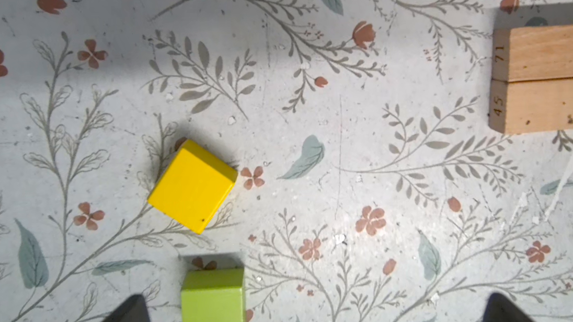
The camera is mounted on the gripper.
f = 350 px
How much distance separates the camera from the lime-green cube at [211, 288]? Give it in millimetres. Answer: 177 mm.
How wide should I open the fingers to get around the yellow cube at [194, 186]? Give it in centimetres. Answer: Something like 2.9 cm.
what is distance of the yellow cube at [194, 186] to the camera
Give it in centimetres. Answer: Roughly 16.6 cm from the viewpoint.
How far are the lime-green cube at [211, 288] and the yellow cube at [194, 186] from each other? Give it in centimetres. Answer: About 5.2 cm, straight-line.
